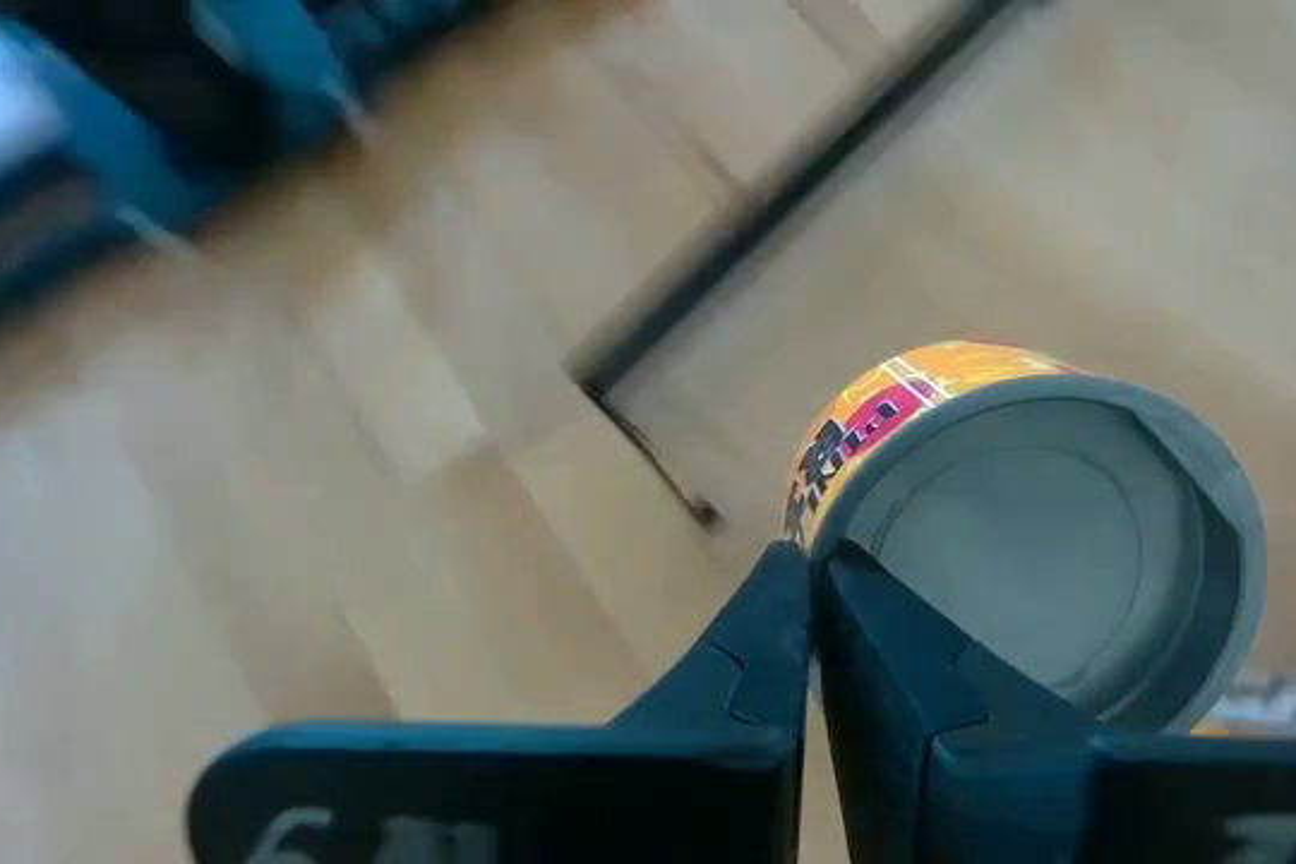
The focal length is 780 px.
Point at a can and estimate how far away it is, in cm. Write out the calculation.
Location: (1030, 483)
Edge pixels: (833, 398), (1257, 625)
Apparent span = √((1257 - 833)² + (625 - 398)²) = 481 px
Actual span ≈ 6.8 cm
Distance = focal length × actual span / apparent span = 780 × 6.8 / 481 = 11.0 cm
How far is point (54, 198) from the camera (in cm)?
37.5
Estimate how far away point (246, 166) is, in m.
0.374
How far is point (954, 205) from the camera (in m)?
0.188
